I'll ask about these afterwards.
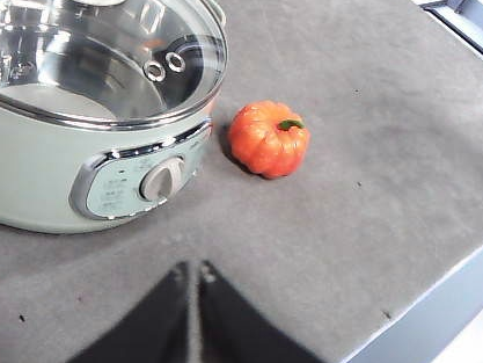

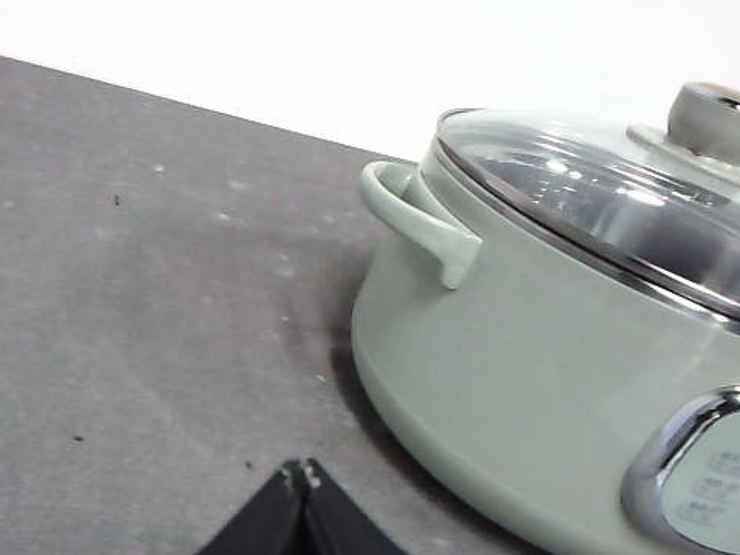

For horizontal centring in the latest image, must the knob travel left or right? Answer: left
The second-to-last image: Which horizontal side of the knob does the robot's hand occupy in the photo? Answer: right
